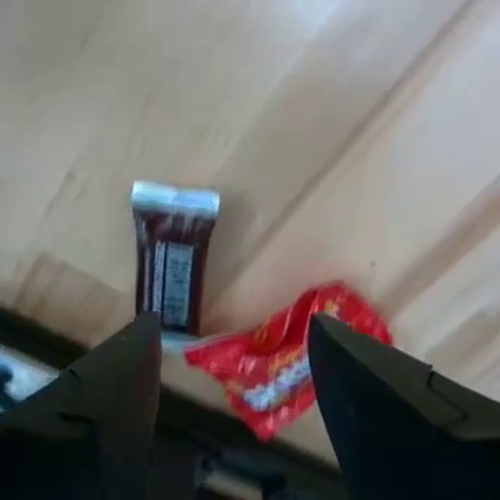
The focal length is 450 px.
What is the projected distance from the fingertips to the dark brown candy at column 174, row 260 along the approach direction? 5.8 centimetres from the fingertips.
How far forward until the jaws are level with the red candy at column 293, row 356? About 5.9 centimetres, forward only.
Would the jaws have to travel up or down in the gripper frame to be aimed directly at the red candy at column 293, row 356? It's down in the gripper's frame.
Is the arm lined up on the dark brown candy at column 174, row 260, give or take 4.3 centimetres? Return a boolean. True
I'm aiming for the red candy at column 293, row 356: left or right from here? That's right.
